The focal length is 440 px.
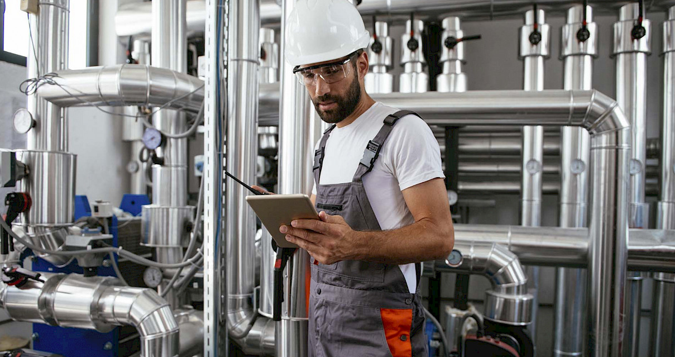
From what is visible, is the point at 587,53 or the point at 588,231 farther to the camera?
the point at 587,53

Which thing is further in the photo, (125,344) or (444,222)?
(125,344)

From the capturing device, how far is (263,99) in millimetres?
2022

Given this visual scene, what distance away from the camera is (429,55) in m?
2.56

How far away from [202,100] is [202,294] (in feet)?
4.79

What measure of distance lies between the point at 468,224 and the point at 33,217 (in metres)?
1.69

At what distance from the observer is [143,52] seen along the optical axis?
2.71 m

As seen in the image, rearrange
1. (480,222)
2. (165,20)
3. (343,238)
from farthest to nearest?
(480,222), (165,20), (343,238)

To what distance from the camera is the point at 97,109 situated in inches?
116

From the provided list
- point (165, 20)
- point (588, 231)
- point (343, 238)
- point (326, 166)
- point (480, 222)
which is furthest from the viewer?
point (480, 222)

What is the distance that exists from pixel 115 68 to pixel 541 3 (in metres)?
2.01

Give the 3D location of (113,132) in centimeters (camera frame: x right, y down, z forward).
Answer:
(-152, -31, 301)

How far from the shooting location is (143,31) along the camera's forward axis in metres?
2.71

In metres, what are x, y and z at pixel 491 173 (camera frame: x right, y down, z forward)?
(0.86, -0.03, 2.48)

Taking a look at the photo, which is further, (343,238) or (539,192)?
(539,192)

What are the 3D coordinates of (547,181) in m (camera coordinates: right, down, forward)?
(1.17, 0.01, 2.46)

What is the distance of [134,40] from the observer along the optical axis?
275 centimetres

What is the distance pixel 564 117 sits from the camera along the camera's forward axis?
1737 mm

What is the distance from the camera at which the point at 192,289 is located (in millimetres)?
2620

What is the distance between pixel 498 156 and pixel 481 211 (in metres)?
0.41

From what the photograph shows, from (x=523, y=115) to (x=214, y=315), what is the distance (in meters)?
1.37

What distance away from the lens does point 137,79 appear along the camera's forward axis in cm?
168

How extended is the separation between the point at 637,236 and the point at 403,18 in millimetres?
1557
